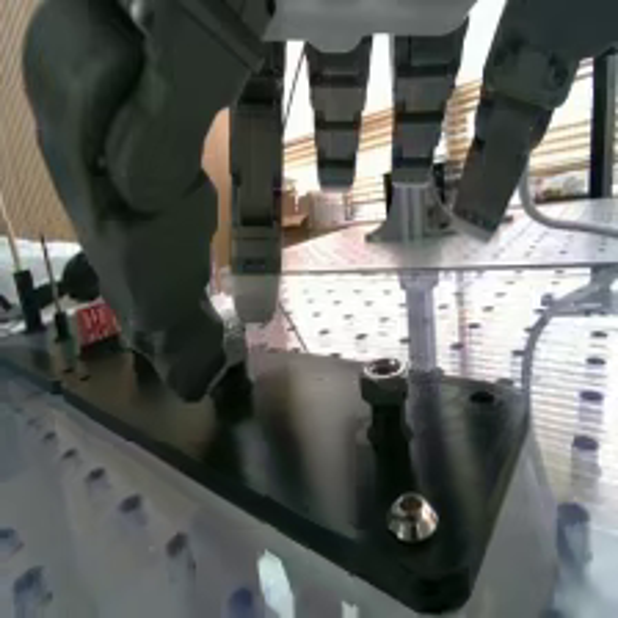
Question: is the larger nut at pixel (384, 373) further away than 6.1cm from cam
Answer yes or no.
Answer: yes

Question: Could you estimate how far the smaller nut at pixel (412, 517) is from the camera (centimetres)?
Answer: Estimated at 7.2cm.

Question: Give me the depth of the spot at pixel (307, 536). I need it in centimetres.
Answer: Around 8.2cm.

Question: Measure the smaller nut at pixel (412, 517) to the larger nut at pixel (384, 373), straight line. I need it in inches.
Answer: I'd say 1.4in.

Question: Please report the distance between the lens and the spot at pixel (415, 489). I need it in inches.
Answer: Roughly 3.3in from the viewpoint.

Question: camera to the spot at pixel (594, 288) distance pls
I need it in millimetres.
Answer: I'd say 203mm.

